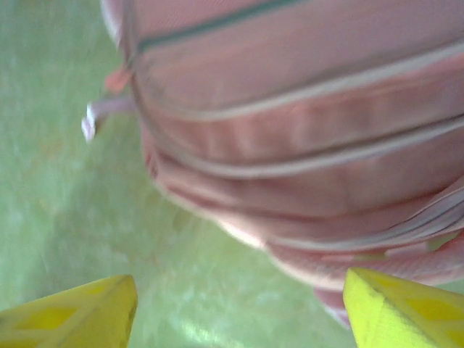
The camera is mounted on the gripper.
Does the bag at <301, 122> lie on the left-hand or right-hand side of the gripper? right
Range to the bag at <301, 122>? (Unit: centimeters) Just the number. 14.8
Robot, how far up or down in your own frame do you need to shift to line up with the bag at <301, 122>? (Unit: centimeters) up: 3.5
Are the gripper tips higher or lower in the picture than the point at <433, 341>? higher
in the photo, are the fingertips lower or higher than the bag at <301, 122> lower
